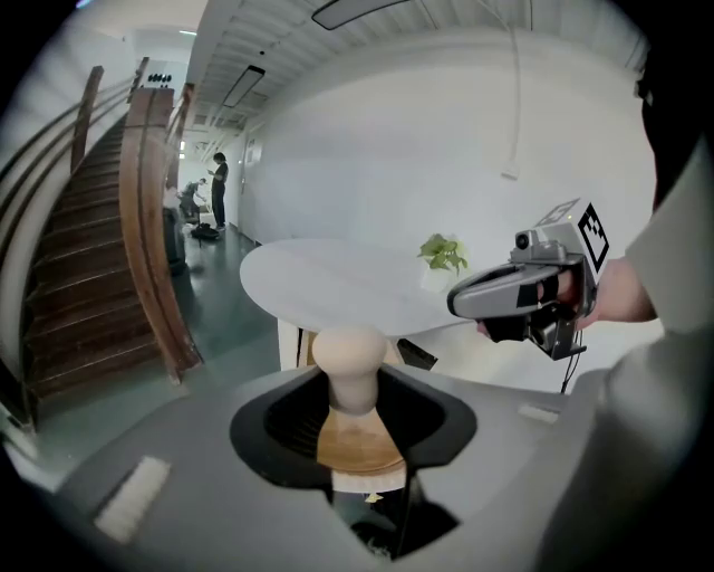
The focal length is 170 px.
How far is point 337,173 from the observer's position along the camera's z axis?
130.5 cm

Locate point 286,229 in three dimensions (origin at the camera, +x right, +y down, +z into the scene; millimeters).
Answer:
(-842, -668, 1964)

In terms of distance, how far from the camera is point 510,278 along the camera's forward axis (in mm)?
98

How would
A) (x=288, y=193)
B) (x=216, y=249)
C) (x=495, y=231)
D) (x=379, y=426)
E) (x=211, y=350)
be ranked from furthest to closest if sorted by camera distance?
(x=216, y=249) → (x=288, y=193) → (x=211, y=350) → (x=495, y=231) → (x=379, y=426)

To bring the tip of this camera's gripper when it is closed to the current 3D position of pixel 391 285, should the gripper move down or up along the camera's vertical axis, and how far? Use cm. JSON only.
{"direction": "up", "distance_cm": 4.8}

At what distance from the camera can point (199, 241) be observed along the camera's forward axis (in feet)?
7.625

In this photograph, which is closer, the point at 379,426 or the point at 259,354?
the point at 379,426

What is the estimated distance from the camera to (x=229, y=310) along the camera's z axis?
4.113 ft

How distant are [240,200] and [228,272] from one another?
7.019ft

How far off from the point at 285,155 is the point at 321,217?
1.105 metres

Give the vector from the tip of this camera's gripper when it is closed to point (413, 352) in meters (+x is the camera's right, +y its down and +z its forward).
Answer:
(0.485, 0.522, 1.183)

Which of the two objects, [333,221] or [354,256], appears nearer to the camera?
[354,256]

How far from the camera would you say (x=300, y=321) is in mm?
224

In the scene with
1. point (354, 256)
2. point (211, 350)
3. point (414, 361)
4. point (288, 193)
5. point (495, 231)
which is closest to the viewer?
point (354, 256)

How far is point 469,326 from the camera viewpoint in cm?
72.2

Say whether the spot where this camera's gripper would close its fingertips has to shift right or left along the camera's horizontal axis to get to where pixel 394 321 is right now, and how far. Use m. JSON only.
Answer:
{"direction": "right", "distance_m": 0.060}

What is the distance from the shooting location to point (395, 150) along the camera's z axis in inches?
37.87

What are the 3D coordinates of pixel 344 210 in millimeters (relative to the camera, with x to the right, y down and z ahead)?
(-81, -614, 1355)

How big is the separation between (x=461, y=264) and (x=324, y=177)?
148.9cm

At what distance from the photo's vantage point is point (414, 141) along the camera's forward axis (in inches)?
34.18

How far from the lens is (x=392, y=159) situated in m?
0.994

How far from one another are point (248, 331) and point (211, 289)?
0.738 metres

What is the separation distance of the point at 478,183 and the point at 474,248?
1.213 feet

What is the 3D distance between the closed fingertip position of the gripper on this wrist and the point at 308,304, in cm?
17.5

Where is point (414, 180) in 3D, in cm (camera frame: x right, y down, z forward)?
(38.9, -66.0, 94.9)

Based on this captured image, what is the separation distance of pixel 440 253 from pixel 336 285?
241 millimetres

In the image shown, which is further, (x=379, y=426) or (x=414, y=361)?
(x=414, y=361)
